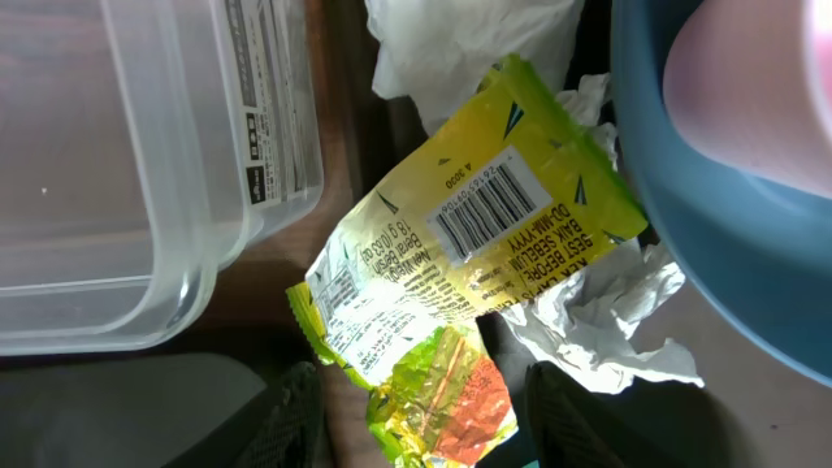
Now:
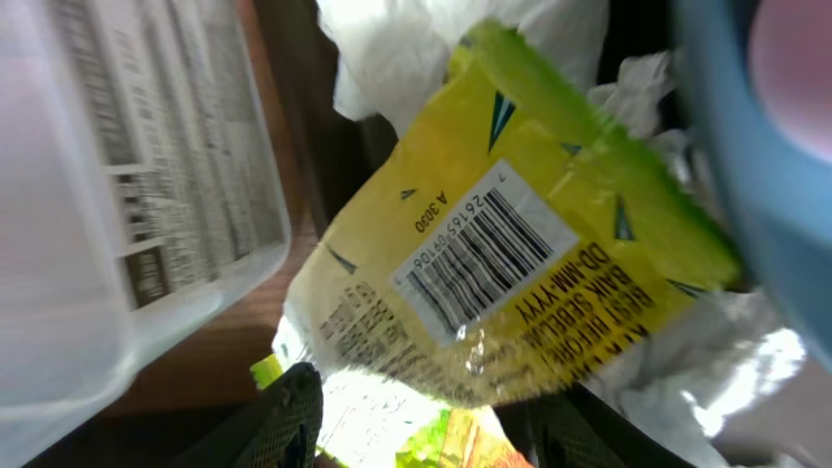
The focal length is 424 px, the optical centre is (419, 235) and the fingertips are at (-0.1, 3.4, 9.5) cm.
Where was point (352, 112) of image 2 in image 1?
[386, 92]
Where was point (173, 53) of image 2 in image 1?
[271, 34]
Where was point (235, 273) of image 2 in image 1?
[294, 201]
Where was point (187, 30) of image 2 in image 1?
[277, 18]
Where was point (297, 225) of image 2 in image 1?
[327, 178]
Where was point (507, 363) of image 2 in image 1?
[496, 280]
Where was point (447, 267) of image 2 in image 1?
[465, 212]
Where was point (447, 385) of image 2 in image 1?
[452, 296]
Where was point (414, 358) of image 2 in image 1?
[431, 276]
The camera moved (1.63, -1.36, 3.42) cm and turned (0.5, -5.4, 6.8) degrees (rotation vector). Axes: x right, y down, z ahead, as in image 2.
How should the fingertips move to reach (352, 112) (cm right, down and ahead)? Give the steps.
Match in image 1: (386, 92)
Lens distortion: small
With the camera's turn undone = (386, 92) rotated by (-0.5, 5.4, -6.8) degrees = (410, 99)
Parallax in x = 410 − 352 = 58 px
Pixels from centre = 410 − 419 = -9 px
Depth = (focal length × move right − pixels from centre × move ahead) / parallax = (424 × 1.63 − (-9) × 3.42) / 58 = (691.12 − (-30.78)) / 58 = 721.9 / 58 = 12.4 cm
Right of the camera = (x − centre x) × depth / focal length = (352 − 419) × 12.4 / 424 = -2.0 cm
Down from the camera = (y − centre y) × depth / focal length = (112 − 235) × 12.4 / 424 = -3.6 cm
From the fingertips = (right, down, depth) − fingertips = (-2.0, -3.6, 12.4) − (-0.1, 3.4, 9.5) = (-1.9, -7.0, 2.9) cm
Between the fingers? no
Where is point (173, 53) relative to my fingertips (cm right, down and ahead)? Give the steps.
Match in image 1: (271, 34)
Lens distortion: small
With the camera's turn undone = (271, 34) rotated by (-0.5, 5.4, -6.8) degrees = (293, 60)
Parallax in x = 293 − 173 = 120 px
Pixels from centre = 293 − 419 = -126 px
Depth = (focal length × move right − pixels from centre × move ahead) / parallax = (424 × 1.63 − (-126) × 3.42) / 120 = (691.12 − (-430.92)) / 120 = 1122.04 / 120 = 9.4 cm
Right of the camera = (x − centre x) × depth / focal length = (173 − 419) × 9.4 / 424 = -5.5 cm
Down from the camera = (y − centre y) × depth / focal length = (53 − 235) × 9.4 / 424 = -4.0 cm
From the fingertips = (right, down, depth) − fingertips = (-5.5, -4.0, 9.4) − (-0.1, 3.4, 9.5) = (-5.4, -7.4, -0.1) cm
Between the fingers? no
